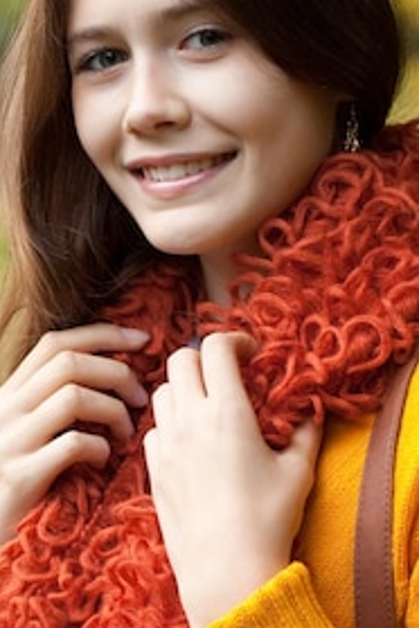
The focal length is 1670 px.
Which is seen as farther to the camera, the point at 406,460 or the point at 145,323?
the point at 145,323

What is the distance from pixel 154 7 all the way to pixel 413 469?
0.53m

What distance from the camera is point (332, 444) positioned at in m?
1.60

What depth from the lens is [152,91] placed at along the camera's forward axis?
66.1 inches

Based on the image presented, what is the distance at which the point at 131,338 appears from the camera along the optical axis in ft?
6.09

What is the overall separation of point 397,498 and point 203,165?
1.35 ft

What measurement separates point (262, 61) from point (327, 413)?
355 millimetres

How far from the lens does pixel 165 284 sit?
1907mm

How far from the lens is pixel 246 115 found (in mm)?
1661

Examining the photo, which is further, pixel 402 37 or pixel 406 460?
pixel 402 37

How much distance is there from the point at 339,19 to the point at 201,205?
233 millimetres

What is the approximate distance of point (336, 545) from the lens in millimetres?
1545

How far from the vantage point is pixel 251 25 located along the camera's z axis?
5.44 ft

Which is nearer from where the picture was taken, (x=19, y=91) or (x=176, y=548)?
(x=176, y=548)

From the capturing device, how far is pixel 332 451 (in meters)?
1.60

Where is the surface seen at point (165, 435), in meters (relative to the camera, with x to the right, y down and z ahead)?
(-0.04, 0.12, 1.61)

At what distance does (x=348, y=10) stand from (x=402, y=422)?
1.47 feet

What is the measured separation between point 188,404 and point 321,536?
0.18m

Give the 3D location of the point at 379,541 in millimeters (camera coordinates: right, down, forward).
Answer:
(153, 205, 1506)

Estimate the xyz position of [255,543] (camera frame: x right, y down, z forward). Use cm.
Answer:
(4, 20, 148)

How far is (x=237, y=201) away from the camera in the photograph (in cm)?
170
